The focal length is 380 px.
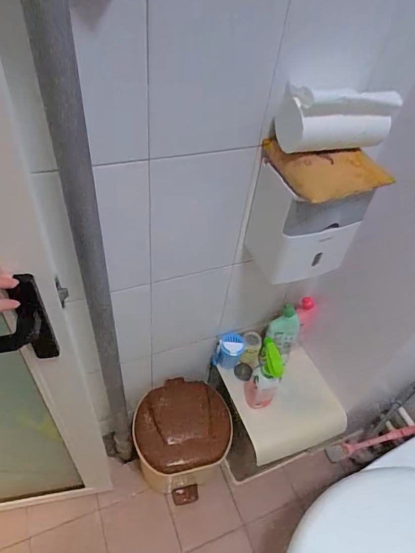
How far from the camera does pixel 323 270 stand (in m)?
0.804

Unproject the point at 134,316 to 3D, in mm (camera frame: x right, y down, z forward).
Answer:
(-171, 93, 894)

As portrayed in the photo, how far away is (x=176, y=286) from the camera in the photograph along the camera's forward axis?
905mm

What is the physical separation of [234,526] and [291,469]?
0.266 m

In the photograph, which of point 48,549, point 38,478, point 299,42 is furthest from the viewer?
point 38,478

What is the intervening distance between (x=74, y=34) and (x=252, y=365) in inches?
38.41

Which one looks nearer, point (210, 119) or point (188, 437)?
point (210, 119)

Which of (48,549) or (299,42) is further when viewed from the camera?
(48,549)

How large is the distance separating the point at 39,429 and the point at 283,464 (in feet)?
2.678

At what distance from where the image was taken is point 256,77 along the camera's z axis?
1.972ft

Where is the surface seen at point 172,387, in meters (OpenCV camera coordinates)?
(-0.103, 0.326, 1.121)

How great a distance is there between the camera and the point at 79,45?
0.355 metres

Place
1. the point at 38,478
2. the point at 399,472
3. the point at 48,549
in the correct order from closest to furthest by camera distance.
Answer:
the point at 399,472
the point at 48,549
the point at 38,478

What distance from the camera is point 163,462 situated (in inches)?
39.45

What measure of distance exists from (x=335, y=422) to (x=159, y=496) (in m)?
0.590

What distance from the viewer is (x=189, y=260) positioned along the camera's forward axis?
2.830ft

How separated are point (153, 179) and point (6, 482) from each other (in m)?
1.083

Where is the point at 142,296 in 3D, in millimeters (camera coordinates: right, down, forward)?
(-144, 44, 845)

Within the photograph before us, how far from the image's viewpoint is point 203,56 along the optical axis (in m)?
0.433

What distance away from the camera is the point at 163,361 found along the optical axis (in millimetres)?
1074

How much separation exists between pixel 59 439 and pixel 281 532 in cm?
76.6

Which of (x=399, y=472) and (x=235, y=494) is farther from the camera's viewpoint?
(x=235, y=494)

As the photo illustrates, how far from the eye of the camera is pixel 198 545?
113.1 centimetres
